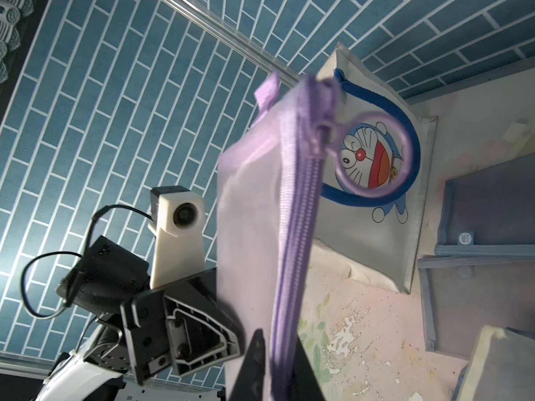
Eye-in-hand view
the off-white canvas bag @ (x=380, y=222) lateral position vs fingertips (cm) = 16.8 right
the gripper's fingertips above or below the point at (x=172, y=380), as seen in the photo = above
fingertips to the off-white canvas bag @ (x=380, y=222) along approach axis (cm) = 24.0
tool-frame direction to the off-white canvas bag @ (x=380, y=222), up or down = down
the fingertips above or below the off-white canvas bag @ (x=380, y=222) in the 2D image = below
